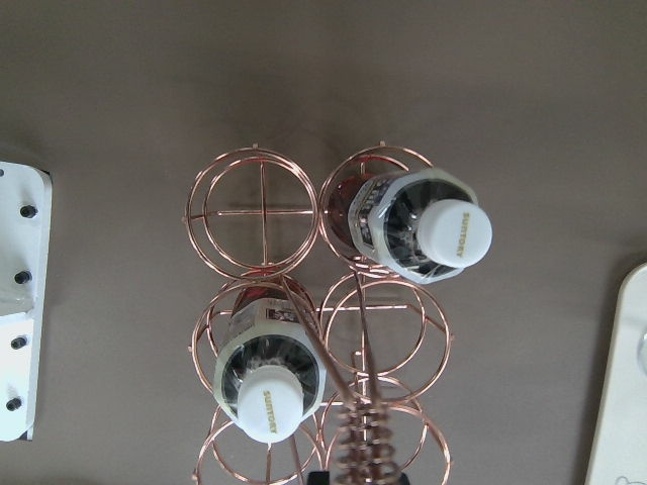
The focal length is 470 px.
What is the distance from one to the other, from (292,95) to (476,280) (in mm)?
227

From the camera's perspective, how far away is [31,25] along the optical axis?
0.394 meters

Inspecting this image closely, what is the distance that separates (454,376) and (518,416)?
0.232ft

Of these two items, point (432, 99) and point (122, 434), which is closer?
point (432, 99)

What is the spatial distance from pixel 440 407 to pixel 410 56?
311mm

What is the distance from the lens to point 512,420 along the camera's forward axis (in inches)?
16.94

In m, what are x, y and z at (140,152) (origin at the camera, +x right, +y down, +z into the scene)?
(-0.158, -0.080, 0.405)

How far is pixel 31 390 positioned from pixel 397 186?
14.89 inches

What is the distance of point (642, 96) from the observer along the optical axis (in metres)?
0.399

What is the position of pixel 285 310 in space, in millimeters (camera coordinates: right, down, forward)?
(-23, 39, 279)

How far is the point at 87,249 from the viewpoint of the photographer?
413mm

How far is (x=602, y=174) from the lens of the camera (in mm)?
406

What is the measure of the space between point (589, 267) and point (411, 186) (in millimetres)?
269

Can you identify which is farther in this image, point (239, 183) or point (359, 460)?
point (239, 183)

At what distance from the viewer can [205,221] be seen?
0.406 metres

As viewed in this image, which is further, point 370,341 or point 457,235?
point 370,341

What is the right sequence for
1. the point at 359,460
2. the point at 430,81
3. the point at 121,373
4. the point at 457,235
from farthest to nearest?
the point at 121,373, the point at 430,81, the point at 457,235, the point at 359,460

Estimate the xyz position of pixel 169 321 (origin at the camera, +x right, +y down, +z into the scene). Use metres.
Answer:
(-0.138, 0.068, 0.420)

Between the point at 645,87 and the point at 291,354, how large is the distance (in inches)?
15.08

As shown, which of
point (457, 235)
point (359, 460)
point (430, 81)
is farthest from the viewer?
point (430, 81)

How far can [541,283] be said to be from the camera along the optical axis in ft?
1.367

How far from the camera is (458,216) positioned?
197mm

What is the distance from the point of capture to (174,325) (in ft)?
1.380
